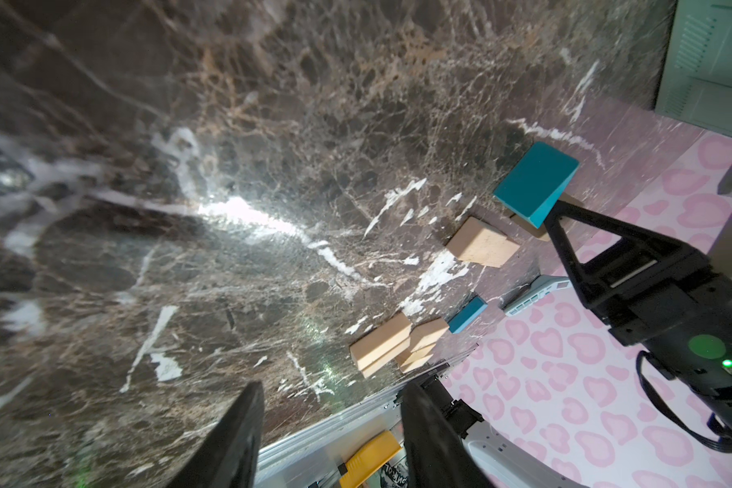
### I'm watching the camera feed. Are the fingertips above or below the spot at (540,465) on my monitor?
Above.

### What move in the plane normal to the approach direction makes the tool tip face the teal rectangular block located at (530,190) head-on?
Right by 13.1 cm, up by 3.6 cm.

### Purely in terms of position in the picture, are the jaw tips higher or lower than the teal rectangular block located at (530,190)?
Lower.

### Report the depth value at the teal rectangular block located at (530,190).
18.1 cm.

